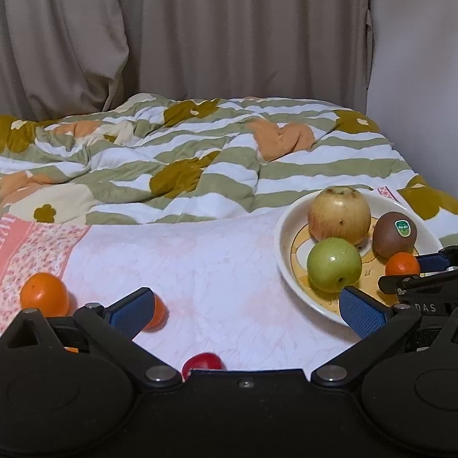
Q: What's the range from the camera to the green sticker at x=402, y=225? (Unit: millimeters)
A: 292 mm
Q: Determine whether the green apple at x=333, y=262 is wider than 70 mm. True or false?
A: false
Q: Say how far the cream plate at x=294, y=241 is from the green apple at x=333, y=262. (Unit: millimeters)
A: 79 mm
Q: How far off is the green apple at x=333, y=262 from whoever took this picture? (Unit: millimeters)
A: 257 mm
